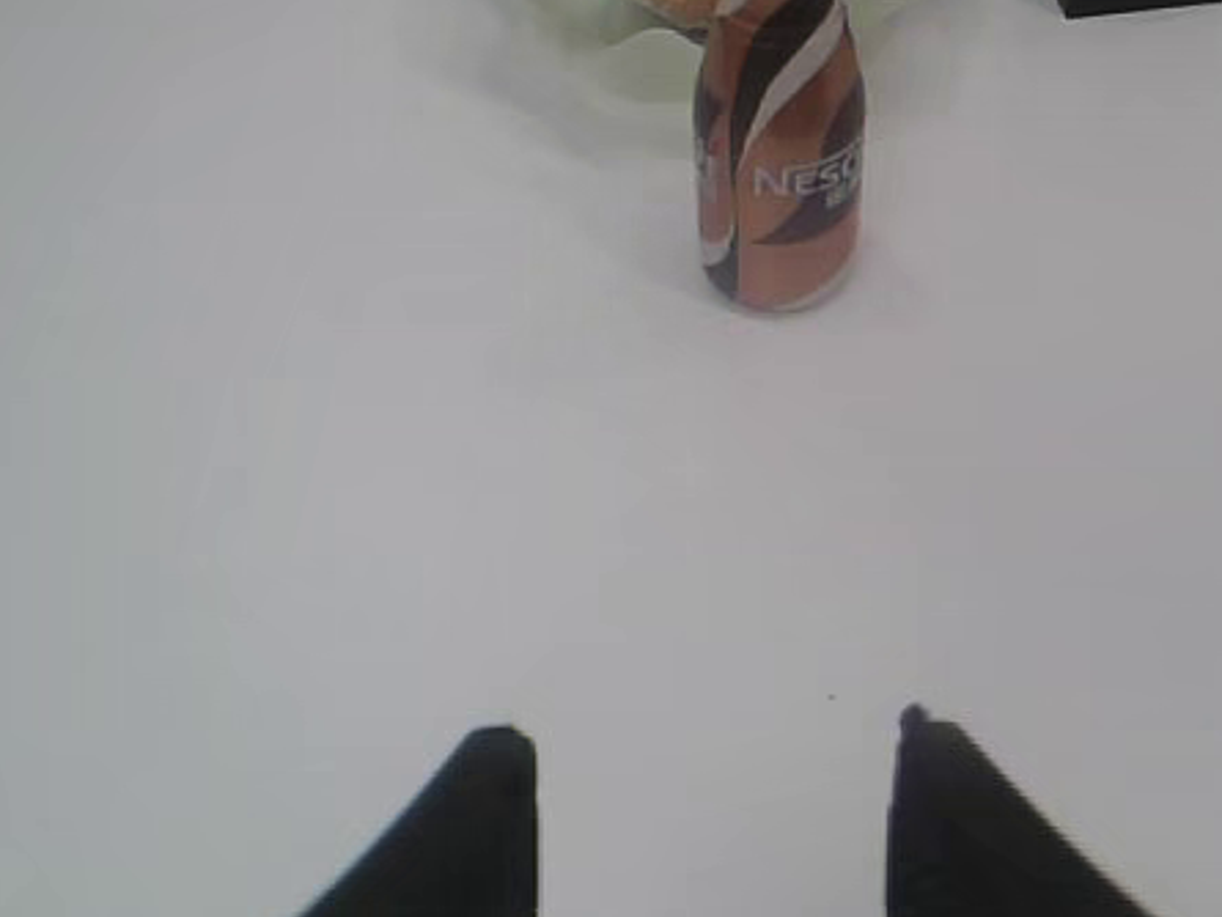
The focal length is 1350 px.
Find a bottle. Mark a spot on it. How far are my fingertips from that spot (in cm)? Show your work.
Where the fingertips would meet: pixel (713, 822), depth ≈ 12.0 cm
Bottle: pixel (781, 83), depth ≈ 42.1 cm
Forward = object depth - fingertip depth = 42.1 - 12.0 = 30.1 cm
Right of the fingertips ≈ 2.7 cm
Down from the fingertips ≈ -15.1 cm
Distance = √(forward² + right² + down²) = √(30.1² + 2.7² + (-15.1)²) = 33.8 cm
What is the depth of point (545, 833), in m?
0.375
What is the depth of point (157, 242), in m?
0.533
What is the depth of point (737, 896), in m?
0.361
